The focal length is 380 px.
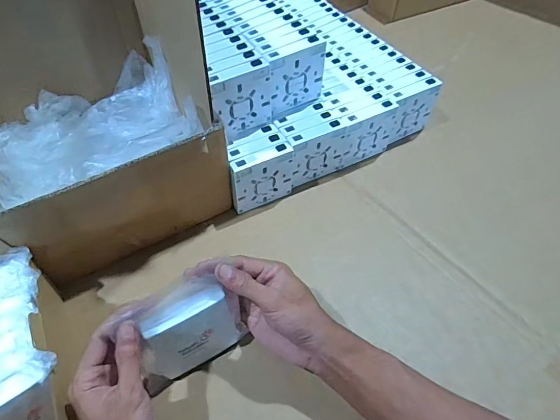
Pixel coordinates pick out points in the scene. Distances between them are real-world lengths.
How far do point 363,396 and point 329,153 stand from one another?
1.054ft

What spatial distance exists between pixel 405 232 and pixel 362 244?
61 mm

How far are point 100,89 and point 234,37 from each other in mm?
261

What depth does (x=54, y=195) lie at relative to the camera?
0.362 meters

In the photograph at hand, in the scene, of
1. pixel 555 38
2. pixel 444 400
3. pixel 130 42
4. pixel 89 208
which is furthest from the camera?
pixel 555 38

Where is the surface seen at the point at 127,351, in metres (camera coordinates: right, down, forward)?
(-0.130, 0.120, 0.311)

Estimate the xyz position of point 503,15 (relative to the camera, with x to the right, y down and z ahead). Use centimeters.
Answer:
(43.3, -38.5, 82.1)

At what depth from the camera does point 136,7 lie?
556 millimetres

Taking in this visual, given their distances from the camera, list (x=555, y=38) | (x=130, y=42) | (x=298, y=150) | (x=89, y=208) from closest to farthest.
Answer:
1. (x=89, y=208)
2. (x=298, y=150)
3. (x=130, y=42)
4. (x=555, y=38)

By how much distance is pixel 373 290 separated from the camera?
48.1 centimetres

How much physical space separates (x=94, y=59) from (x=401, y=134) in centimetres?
49.8

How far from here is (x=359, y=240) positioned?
1.712ft

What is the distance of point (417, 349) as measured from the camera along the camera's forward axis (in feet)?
1.452

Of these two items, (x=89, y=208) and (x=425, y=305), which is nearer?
(x=89, y=208)

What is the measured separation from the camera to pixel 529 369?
427 millimetres

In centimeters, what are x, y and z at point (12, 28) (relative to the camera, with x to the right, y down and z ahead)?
(-37.5, -25.4, 49.1)

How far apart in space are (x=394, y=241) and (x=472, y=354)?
152mm

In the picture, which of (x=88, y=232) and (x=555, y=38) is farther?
(x=555, y=38)

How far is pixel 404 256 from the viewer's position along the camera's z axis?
1.669 ft

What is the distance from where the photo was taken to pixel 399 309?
46.8 cm

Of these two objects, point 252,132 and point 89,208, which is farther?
point 252,132

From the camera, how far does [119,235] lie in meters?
0.454

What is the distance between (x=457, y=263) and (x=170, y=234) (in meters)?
0.368
